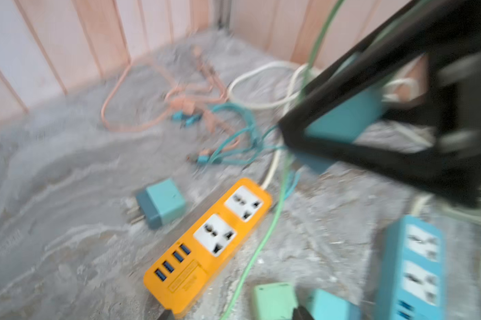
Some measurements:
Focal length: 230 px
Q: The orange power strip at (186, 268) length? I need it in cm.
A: 15.1 centimetres or so.
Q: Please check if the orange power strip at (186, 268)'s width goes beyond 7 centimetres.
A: nope
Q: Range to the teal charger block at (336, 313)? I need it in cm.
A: It's roughly 21.6 centimetres from the lens.
